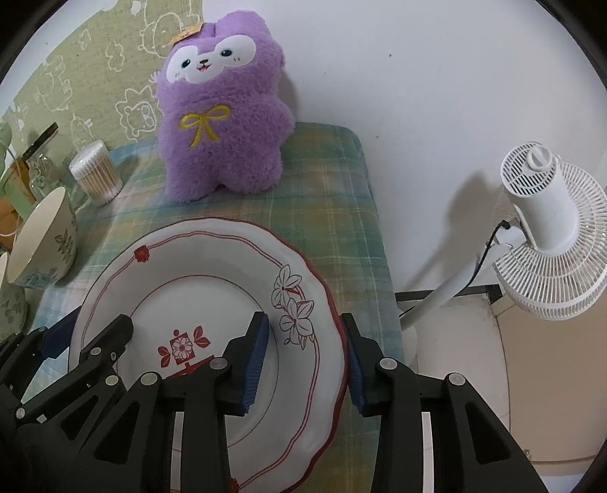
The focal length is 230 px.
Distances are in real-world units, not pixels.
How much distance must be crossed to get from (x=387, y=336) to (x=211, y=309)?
0.11m

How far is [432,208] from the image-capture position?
0.43 m

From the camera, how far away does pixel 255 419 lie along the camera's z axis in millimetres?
100

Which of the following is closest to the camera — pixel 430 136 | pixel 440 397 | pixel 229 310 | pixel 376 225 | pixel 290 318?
pixel 440 397

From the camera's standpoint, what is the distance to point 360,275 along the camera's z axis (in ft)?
0.52

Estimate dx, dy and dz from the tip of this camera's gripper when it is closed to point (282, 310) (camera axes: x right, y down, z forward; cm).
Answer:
(-1.1, -1.1, -1.2)

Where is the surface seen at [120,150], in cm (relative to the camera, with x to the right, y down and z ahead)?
(-30.7, -18.6, 27.4)

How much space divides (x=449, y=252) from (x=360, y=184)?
0.52 metres

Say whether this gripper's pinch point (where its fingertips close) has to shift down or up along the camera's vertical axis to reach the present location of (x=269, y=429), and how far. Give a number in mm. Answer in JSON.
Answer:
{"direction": "down", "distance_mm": 47}

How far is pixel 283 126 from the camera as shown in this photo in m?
0.18

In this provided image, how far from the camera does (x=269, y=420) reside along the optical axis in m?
0.10

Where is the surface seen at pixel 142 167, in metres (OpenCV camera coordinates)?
(-0.221, -0.129, 0.251)

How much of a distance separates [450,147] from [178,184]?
1.309 ft

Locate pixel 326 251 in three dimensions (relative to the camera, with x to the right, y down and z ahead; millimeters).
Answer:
(18, -6, 170)

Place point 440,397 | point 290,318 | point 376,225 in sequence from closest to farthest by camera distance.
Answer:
point 440,397, point 290,318, point 376,225

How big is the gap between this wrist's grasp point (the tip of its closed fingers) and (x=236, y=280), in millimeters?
48

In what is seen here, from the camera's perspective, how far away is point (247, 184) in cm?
19.2

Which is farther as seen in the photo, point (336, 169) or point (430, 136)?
point (430, 136)

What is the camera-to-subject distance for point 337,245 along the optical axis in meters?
0.17

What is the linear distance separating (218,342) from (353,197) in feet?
0.53

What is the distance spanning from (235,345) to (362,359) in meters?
0.05

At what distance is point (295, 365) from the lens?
0.10m

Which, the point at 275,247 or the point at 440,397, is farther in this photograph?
the point at 275,247

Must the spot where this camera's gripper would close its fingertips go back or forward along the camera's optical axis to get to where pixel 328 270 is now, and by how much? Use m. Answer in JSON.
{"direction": "forward", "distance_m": 0.033}

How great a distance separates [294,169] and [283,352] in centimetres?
17.7

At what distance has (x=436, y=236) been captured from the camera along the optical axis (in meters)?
0.51
